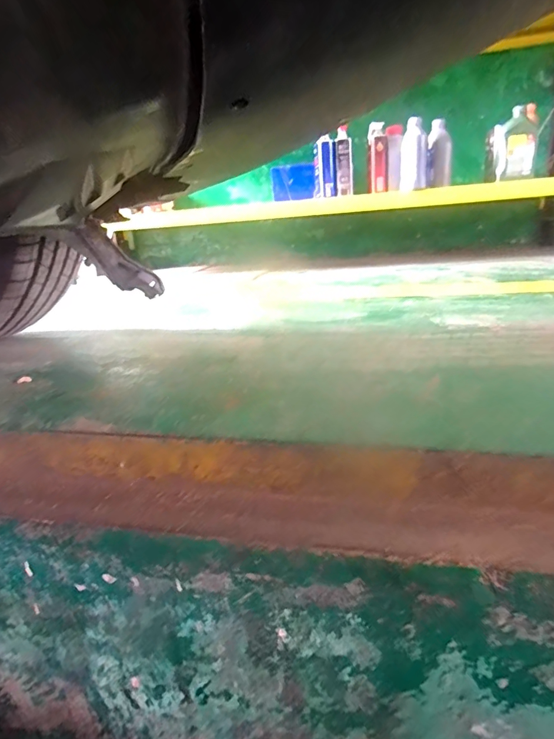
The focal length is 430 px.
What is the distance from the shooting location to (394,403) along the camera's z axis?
421 mm

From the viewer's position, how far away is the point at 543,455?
1.065 ft

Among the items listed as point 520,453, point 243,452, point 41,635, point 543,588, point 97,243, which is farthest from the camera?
point 97,243

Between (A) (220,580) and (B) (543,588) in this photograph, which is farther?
(A) (220,580)

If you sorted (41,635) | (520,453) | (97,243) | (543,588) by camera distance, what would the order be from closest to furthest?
(543,588) → (520,453) → (41,635) → (97,243)

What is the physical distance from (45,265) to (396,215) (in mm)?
1473

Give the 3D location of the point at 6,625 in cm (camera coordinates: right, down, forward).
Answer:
(-28.6, 27.0, 45.0)

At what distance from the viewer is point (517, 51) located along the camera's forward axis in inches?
60.87

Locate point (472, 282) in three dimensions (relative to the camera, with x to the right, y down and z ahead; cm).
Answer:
(50.6, -22.6, 110.2)

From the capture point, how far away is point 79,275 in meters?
1.758

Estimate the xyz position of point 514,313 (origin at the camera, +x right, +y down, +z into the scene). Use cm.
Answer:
(41.1, -9.7, 73.9)

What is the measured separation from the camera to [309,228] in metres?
1.888

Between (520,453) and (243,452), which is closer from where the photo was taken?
(520,453)

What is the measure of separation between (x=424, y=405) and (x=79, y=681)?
0.466 metres

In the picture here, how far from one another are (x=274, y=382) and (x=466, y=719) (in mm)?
348

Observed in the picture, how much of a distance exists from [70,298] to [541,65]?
1.970m

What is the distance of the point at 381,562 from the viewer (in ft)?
1.040

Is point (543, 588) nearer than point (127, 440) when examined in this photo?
Yes

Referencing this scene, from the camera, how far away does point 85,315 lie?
63.93 inches

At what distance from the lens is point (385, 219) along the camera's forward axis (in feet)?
5.882

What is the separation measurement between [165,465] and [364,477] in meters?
0.187

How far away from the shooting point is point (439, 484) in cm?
35.0

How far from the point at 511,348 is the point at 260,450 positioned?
0.378 meters
